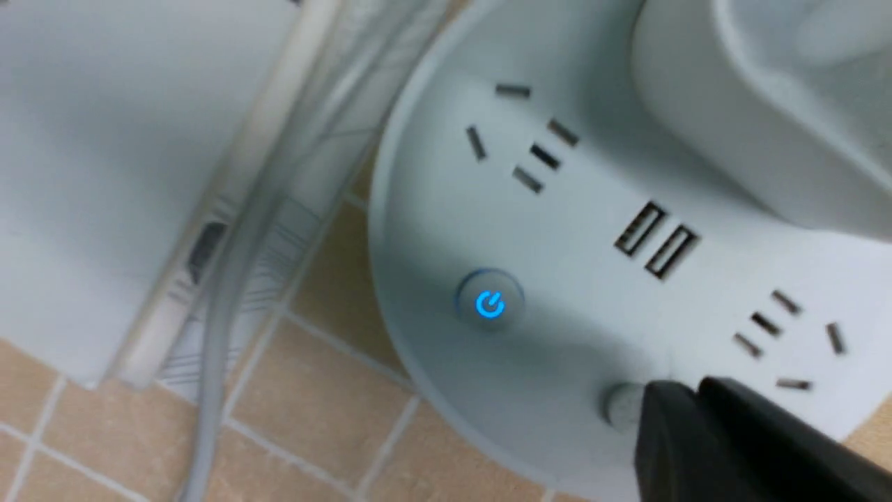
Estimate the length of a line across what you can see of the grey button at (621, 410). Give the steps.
Real size: about 1.2 cm
Opposite edges: (618, 432), (626, 383)
Size in the image = sqrt((626 - 618)^2 + (432 - 383)^2) = 50 px
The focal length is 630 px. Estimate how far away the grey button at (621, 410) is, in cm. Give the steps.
Distance from the camera = focal length * real size / size in the image = 630 * 1.2 / 50 = 15.1 cm
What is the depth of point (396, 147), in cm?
14.9
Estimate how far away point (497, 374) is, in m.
0.157
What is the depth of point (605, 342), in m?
0.154
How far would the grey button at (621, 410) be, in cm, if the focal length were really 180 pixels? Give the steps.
Distance from the camera = focal length * real size / size in the image = 180 * 1.2 / 50 = 4.3 cm
